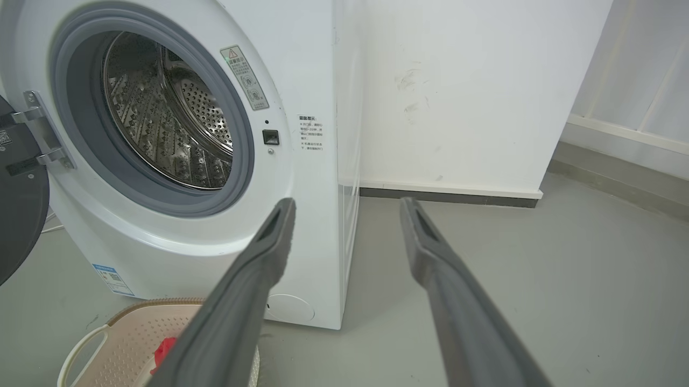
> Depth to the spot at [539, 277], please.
about 29.1 inches
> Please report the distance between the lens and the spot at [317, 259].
about 18.8 inches
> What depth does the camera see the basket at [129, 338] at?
about 20.3 inches
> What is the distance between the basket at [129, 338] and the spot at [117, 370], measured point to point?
about 2.2 inches
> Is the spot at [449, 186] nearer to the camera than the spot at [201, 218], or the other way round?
the spot at [201, 218]
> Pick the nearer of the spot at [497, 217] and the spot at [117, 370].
the spot at [117, 370]
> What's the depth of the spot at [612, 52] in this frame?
about 40.9 inches
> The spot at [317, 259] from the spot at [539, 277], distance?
about 26.4 inches
